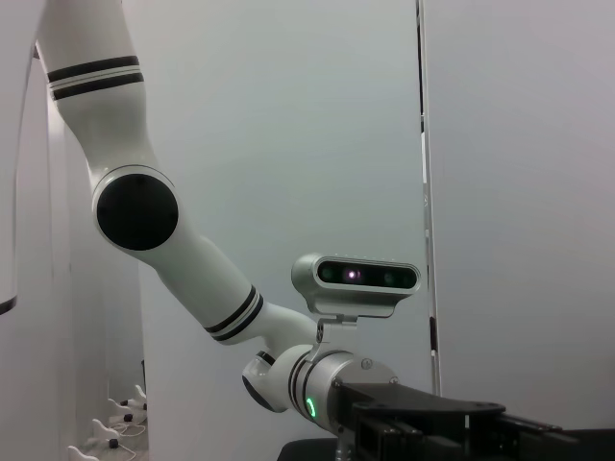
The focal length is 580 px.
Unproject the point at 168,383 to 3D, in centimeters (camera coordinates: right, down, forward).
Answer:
(-18.1, 18.9, 73.0)

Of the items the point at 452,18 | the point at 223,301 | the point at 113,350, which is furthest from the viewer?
the point at 113,350

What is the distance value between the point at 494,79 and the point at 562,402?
0.389 meters

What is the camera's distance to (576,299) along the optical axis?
687 mm

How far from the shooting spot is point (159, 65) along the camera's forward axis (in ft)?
2.261

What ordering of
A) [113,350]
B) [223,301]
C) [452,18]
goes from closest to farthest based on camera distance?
[223,301] → [452,18] → [113,350]

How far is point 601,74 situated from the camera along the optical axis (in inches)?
26.51

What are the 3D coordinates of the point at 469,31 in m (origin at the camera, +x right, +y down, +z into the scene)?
(0.179, -0.231, 0.675)

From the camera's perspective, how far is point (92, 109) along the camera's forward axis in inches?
15.72

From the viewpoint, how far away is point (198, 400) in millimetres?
725

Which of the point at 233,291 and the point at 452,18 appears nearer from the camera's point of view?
the point at 233,291

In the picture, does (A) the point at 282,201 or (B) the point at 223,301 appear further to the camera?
(A) the point at 282,201

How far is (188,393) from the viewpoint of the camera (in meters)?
0.727

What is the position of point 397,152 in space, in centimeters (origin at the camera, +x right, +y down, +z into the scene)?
(9.8, -9.4, 68.5)

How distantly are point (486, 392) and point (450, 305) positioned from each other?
0.112 m

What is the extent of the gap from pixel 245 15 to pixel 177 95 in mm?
122

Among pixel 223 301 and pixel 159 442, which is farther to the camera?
pixel 159 442

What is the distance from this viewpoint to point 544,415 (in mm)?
696

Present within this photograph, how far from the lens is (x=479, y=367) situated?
696mm

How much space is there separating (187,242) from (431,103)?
1.225ft

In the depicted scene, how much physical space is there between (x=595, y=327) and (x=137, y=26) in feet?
2.105

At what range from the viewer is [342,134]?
0.686m

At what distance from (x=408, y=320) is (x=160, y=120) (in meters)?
0.379
